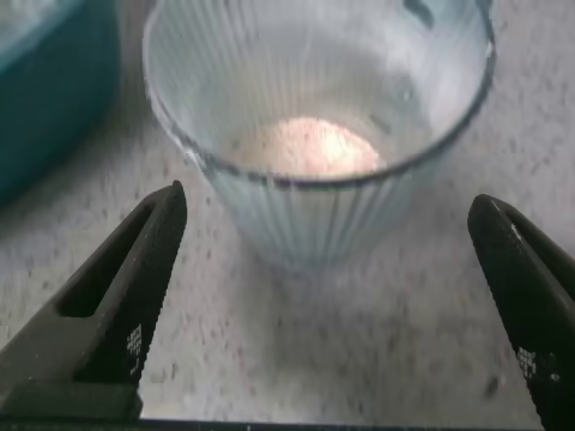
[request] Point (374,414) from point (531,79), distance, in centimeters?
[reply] 20 cm.
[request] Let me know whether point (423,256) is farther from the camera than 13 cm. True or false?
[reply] True.
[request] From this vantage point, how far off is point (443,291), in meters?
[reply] 0.18 m.
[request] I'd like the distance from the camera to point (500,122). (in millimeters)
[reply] 209 mm.
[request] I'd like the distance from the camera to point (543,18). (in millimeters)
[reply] 236 mm.
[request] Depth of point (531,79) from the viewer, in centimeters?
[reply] 22 cm.
